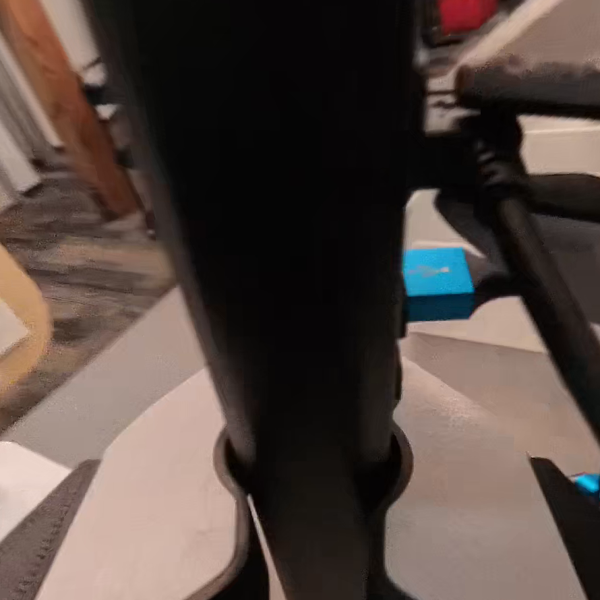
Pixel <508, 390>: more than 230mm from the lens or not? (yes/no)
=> Yes
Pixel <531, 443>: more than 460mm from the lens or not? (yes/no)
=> No
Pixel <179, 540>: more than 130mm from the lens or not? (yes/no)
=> No
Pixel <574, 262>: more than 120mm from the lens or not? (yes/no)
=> No
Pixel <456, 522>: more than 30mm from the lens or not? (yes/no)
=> Yes
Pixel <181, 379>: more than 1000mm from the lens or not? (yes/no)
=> No
